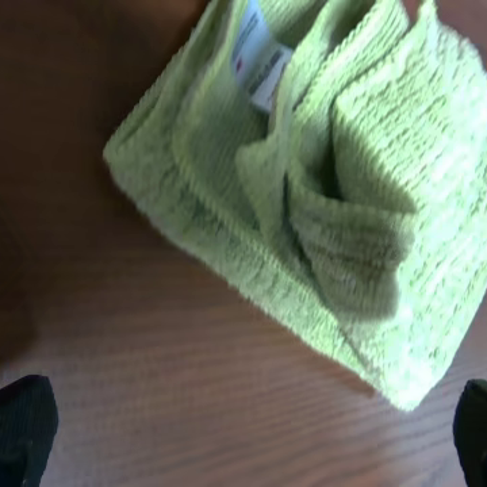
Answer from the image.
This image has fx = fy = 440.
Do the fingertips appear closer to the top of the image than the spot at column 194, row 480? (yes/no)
Yes.

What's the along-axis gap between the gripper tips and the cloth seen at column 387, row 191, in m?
About 0.032 m, forward only.

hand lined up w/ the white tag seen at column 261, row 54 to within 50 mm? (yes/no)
No

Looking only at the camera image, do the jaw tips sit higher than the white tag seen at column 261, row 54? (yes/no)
No.

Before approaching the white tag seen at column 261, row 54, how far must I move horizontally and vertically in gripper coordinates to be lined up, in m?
To center the white tag seen at column 261, row 54 on the tool axis, the gripper moves 0.004 m right and 0.065 m up.

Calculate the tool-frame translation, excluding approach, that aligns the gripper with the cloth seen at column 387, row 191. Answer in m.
The alignment correction needed for the cloth seen at column 387, row 191 in the gripper's own frame is 0.034 m right and 0.036 m up.

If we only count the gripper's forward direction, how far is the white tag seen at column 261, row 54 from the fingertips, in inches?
Around 2.9 in to go.

